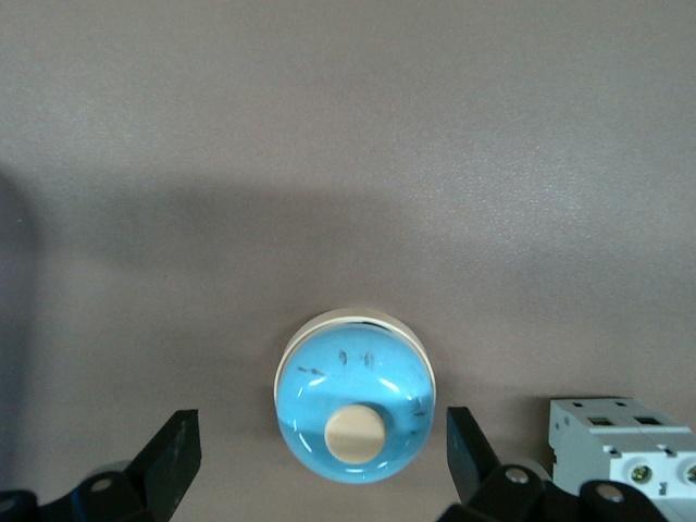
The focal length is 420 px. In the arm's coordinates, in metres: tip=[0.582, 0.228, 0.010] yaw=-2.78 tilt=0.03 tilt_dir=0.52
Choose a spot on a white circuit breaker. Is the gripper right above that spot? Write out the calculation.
White circuit breaker: pixel (619, 445)
Where the gripper would land: (322, 415)
Error right in the image ~ 0.102 m
Error up in the image ~ 0.001 m
Image right, in the arm's axes = (cos(yaw), sin(yaw)) = (cos(-2.78), sin(-2.78)) = (-0.935, -0.354)
Image up, in the arm's axes = (-sin(yaw), cos(yaw)) = (0.354, -0.935)
Move = error right * image right + error up * image up = 0.102 * (-0.935, -0.354) + 0.001 * (0.354, -0.935) = (-0.095, -0.037) m
New position = tip + move = (0.582, 0.228) + (-0.095, -0.037) = (0.487, 0.191) m
Distance to move = sqrt((-0.095)**2 + (-0.037)**2) = 0.102 m
Lined up (within 0.02 m)? 0.102 >= 0.02, so no
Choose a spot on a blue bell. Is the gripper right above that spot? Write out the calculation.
Blue bell: pixel (355, 408)
Where the gripper would land: (322, 415)
Error right in the image ~ 0.013 m
Error up in the image ~ 0.015 m
Image right, in the arm's axes = (cos(yaw), sin(yaw)) = (cos(-2.78), sin(-2.78)) = (-0.935, -0.354)
Image up, in the arm's axes = (-sin(yaw), cos(yaw)) = (0.354, -0.935)
Move = error right * image right + error up * image up = 0.013 * (-0.935, -0.354) + 0.015 * (0.354, -0.935) = (-0.007, -0.019) m
New position = tip + move = (0.582, 0.228) + (-0.007, -0.019) = (0.575, 0.209) m
Distance to move = sqrt((-0.007)**2 + (-0.019)**2) = 0.02025 m
Lined up (within 0.02 m)? 0.02025 >= 0.02, so no
